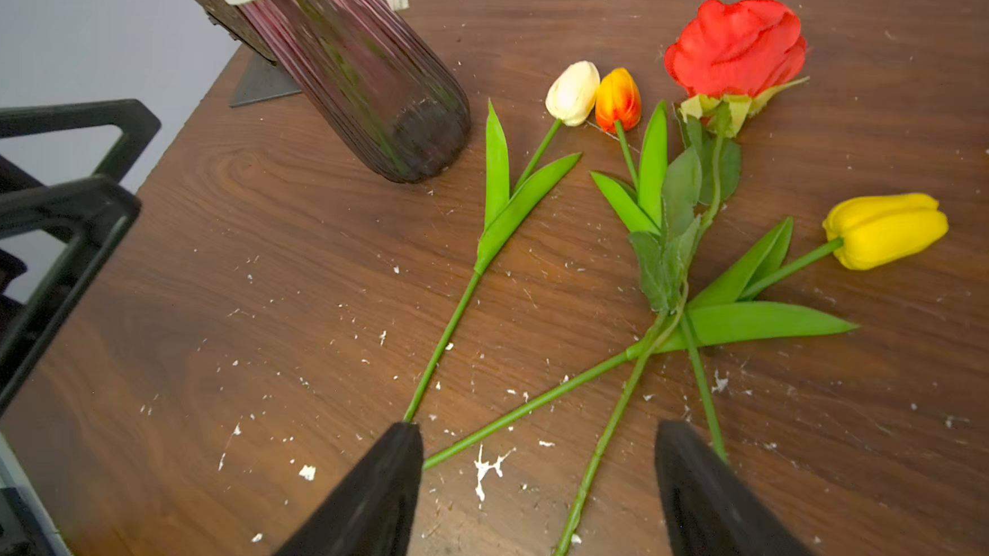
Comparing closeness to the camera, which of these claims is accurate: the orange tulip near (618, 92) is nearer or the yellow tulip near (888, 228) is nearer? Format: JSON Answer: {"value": "the yellow tulip is nearer"}
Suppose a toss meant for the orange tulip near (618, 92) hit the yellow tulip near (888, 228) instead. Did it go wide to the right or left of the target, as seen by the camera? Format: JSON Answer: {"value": "right"}
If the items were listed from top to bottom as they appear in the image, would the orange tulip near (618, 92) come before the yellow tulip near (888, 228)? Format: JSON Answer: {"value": "yes"}
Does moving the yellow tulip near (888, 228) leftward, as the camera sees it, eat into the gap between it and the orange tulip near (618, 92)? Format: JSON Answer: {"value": "yes"}
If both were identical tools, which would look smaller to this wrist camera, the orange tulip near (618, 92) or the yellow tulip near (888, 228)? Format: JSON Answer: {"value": "the orange tulip"}
